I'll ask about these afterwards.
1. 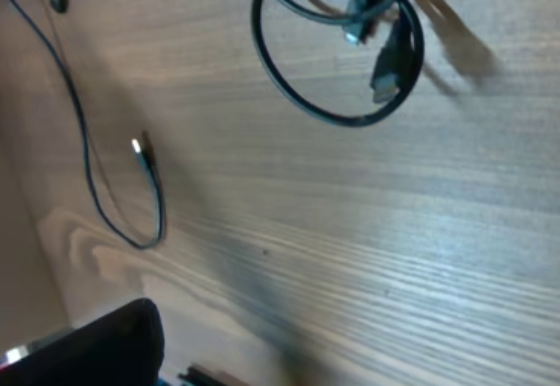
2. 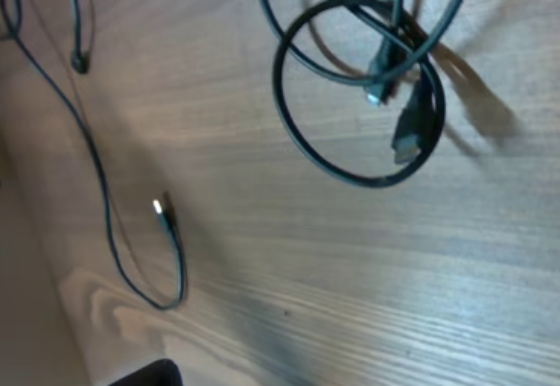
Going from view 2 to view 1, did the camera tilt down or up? down
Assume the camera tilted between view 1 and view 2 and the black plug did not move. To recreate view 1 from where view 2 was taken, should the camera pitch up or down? down
